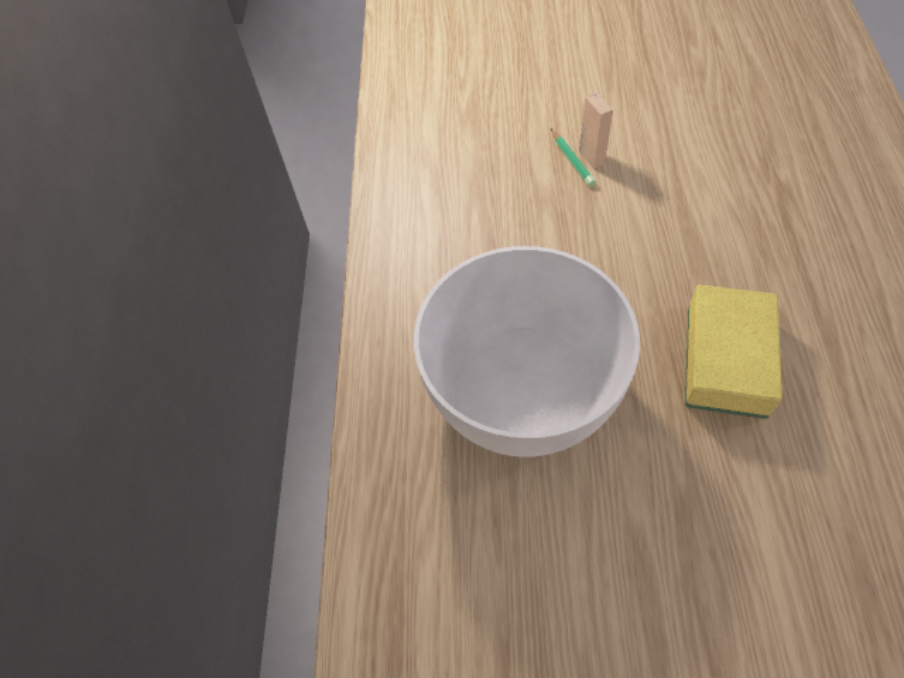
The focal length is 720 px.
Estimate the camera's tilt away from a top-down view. 32°.
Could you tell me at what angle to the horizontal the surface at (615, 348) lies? 75°.
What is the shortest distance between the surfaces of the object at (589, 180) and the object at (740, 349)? 7.1 in.
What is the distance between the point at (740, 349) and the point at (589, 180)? 10.2 in.
